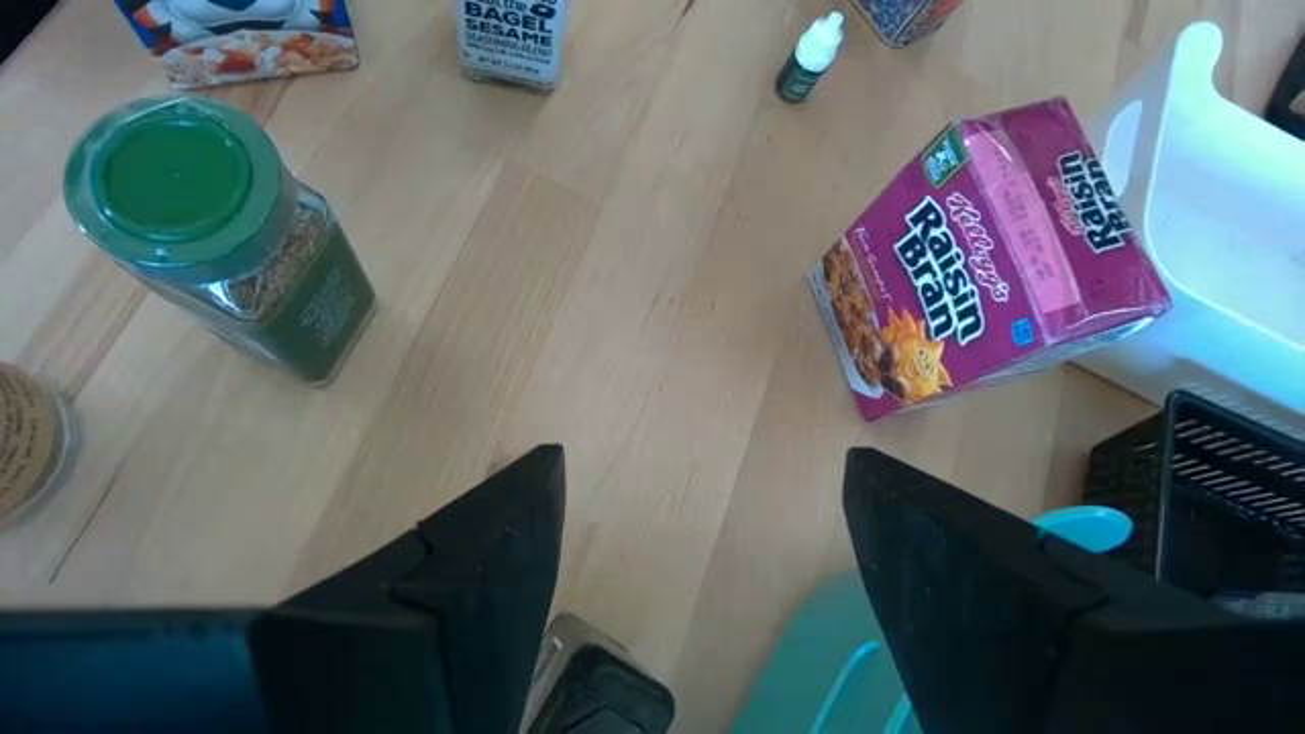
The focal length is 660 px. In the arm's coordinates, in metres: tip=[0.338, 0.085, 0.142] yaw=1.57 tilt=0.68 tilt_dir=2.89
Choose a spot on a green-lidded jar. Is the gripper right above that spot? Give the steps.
Green-lidded jar: pixel (215, 235)
Where the gripper would land: (598, 528)
Error right in the picture: about -0.104 m
Error up in the picture: about 0.058 m
Picture right, in the arm's axes = (cos(yaw), sin(yaw)) = (cos(1.57), sin(1.57)) = (0.001, 1.000)
Picture up, in the arm's axes = (-sin(yaw), cos(yaw)) = (-1.000, 0.001)
Move = error right * picture right + error up * picture up = -0.104 * (0.001, 1.000) + 0.058 * (-1.000, 0.001) = (-0.058, -0.104) m
Goal = tip + move = (0.338, 0.085) + (-0.058, -0.104) = (0.280, -0.019) m
Length of the move = sqrt((-0.058)^2 + (-0.104)^2) = 0.119 m
Lined up (within 0.02 m)? 0.119 >= 0.02, so no
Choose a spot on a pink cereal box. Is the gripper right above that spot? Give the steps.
Pink cereal box: pixel (1000, 255)
Where the gripper would land: (598, 528)
Error right in the picture: about 0.097 m
Error up in the picture: about 0.069 m
Picture right, in the arm's axes = (cos(yaw), sin(yaw)) = (cos(1.57), sin(1.57)) = (0.001, 1.000)
Picture up, in the arm's axes = (-sin(yaw), cos(yaw)) = (-1.000, 0.001)
Move = error right * picture right + error up * picture up = 0.097 * (0.001, 1.000) + 0.069 * (-1.000, 0.001) = (-0.069, 0.097) m
Goal = tip + move = (0.338, 0.085) + (-0.069, 0.097) = (0.269, 0.182) m
Length of the move = sqrt((-0.069)^2 + 0.097^2) = 0.119 m
Lined up (within 0.02 m)? 0.119 >= 0.02, so no
